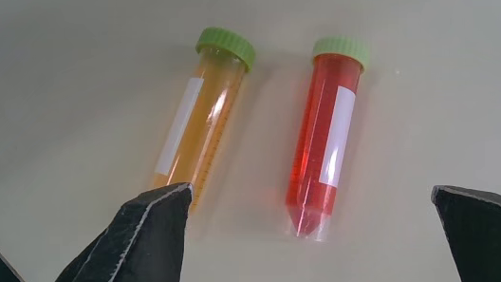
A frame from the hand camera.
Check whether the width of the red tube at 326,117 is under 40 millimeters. Yes.
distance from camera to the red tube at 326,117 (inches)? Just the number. 8.4
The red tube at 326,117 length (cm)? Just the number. 10.7
